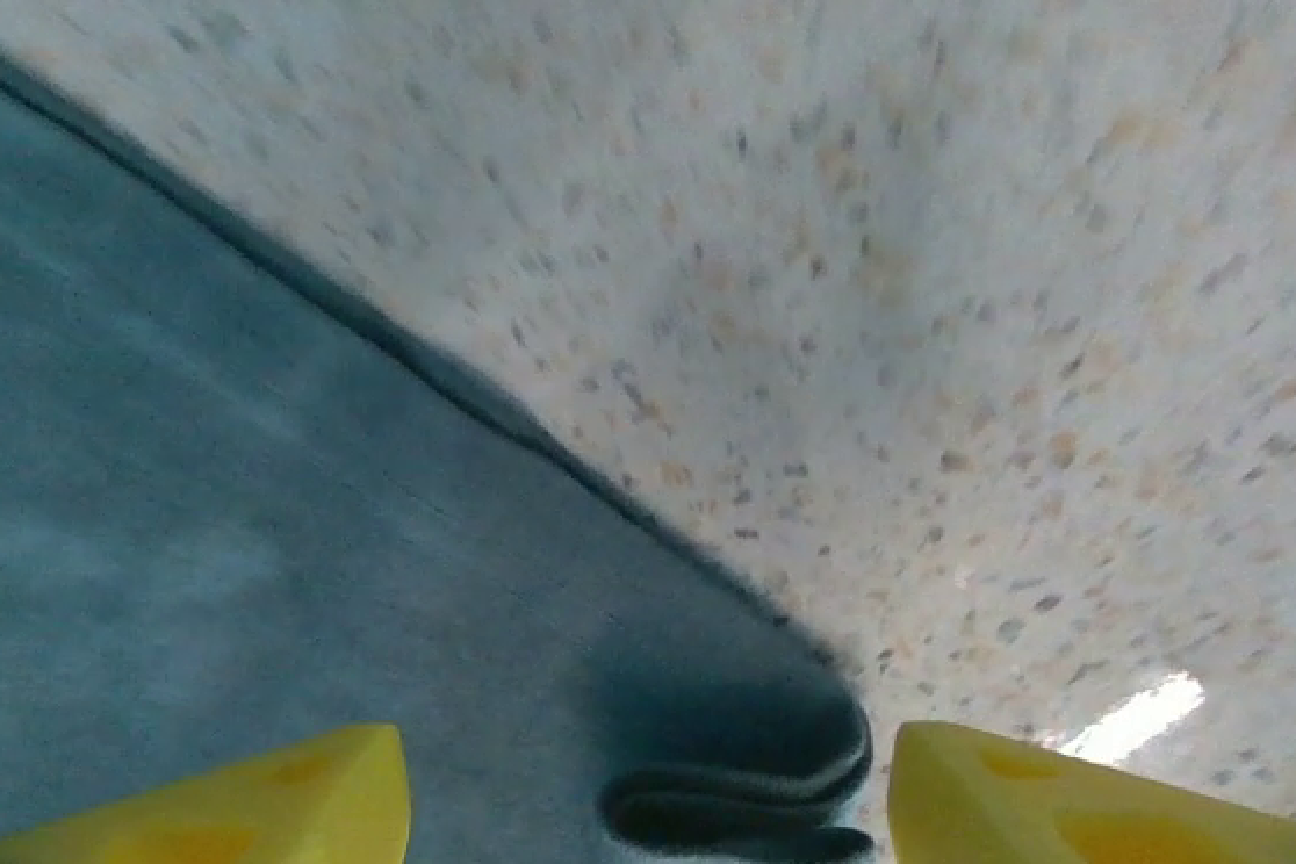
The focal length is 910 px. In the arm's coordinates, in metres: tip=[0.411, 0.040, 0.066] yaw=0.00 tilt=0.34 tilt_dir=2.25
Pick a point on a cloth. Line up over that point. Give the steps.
Cloth: pixel (732, 795)
Spot straight below the gripper: (709, 606)
Error right in the picture ≈ 0.005 m
Error up in the picture ≈ -0.027 m
Picture right, in the arm's axes = (cos(yaw), sin(yaw)) = (cos(0.00), sin(0.00)) = (1.000, 0.000)
Picture up, in the arm's axes = (-sin(yaw), cos(yaw)) = (0.000, 1.000)
Move = error right × picture right + error up × picture up = 0.005 × (1.000, 0.000) + (-0.027) × (0.000, 1.000) = (0.005, -0.027) m
Goal = tip + move = (0.411, 0.040) + (0.005, -0.027) = (0.416, 0.013) m
Length of the move = √(0.005² + (-0.027)²) = 0.027 m
Lined up before the move (within 0.02 m)? 0.027 ≥ 0.02, so no
